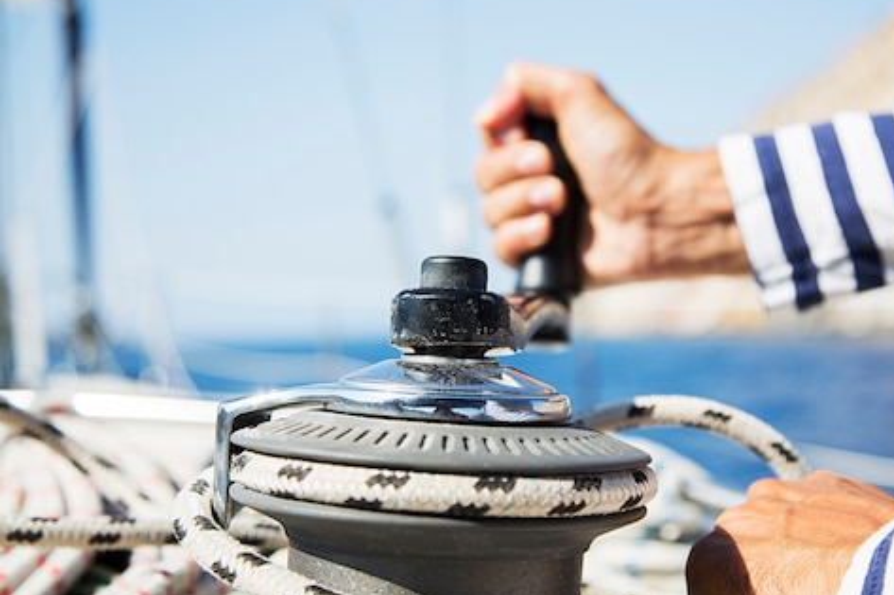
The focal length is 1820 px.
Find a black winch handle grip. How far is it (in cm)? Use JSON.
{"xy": [564, 233], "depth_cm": 114.8}
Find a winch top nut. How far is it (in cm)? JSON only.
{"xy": [452, 312], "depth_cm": 75.7}
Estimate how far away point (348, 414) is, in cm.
74.1
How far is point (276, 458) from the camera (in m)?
0.720
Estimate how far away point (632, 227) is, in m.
1.156
